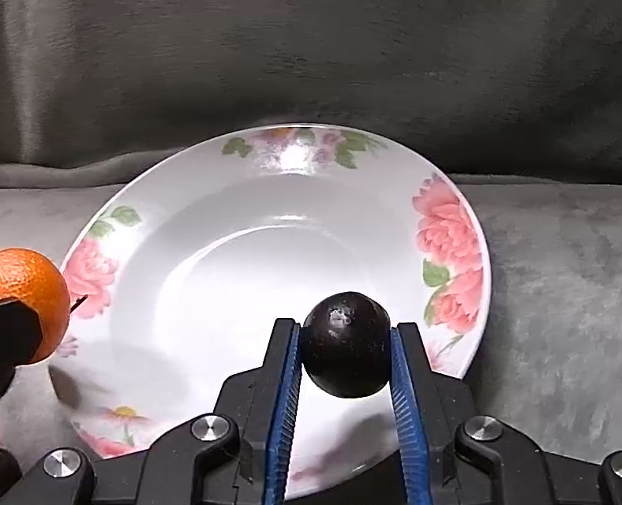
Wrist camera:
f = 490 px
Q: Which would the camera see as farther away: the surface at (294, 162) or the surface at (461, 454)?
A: the surface at (294, 162)
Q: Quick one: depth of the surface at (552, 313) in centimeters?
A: 17.8 cm
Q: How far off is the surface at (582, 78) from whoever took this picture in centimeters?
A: 18.7 cm
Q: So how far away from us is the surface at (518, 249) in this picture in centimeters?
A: 20.2 cm
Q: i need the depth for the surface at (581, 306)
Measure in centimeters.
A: 17.6 cm
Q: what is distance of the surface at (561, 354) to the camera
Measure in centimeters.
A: 16.6 cm
